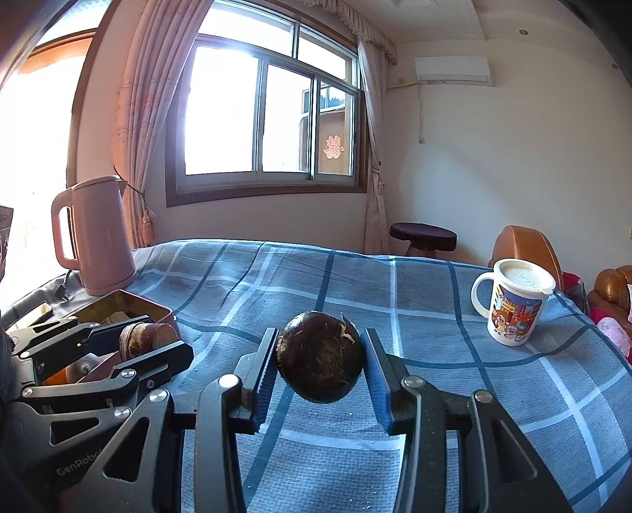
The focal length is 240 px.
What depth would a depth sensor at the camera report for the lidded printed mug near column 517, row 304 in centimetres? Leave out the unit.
22.5

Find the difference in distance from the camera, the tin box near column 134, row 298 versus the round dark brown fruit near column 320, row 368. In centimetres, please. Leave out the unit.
16.1

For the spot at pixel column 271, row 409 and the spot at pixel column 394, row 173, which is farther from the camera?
spot at pixel column 394, row 173

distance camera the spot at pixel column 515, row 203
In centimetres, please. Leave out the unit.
159.7

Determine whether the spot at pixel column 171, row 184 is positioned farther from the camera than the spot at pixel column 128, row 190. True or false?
True.

